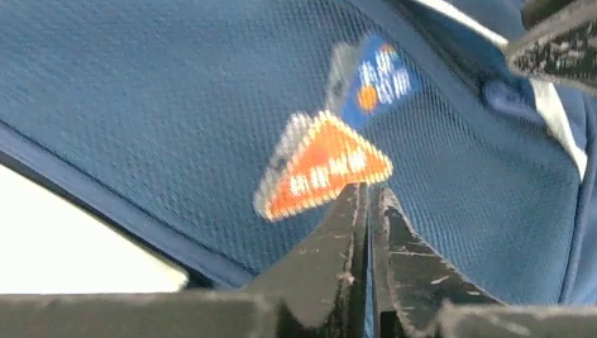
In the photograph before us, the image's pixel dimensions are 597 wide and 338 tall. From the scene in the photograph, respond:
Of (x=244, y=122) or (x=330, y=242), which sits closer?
(x=330, y=242)

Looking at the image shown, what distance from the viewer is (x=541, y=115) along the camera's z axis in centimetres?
22.5

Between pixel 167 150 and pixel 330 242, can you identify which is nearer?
pixel 330 242

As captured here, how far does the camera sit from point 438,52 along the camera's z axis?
0.693ft

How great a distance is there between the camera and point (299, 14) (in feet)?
0.638

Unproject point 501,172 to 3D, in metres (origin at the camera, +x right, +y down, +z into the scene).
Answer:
(0.085, 0.002, 0.220)

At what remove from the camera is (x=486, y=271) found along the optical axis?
20.9 cm

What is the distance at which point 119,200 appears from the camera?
171 mm

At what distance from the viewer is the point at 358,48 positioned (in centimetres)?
19.9

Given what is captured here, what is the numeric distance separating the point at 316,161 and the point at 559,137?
0.118 meters

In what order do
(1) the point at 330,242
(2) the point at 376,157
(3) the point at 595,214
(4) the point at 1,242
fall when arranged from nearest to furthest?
(1) the point at 330,242
(4) the point at 1,242
(2) the point at 376,157
(3) the point at 595,214

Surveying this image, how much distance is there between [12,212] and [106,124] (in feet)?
0.119

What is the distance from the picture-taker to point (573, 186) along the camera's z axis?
0.775 ft

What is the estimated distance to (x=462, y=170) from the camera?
0.693ft

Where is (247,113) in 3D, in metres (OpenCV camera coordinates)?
(-0.017, -0.019, 0.185)

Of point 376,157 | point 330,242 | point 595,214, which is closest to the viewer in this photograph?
point 330,242

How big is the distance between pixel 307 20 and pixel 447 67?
0.060m

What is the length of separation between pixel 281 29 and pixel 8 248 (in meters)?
0.108

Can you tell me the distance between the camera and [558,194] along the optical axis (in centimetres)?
23.3

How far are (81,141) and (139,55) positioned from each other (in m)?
0.033

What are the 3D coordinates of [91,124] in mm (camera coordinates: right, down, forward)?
(-62, -14, 175)

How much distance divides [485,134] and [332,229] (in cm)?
13.1

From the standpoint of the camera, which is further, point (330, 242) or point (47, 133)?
point (47, 133)
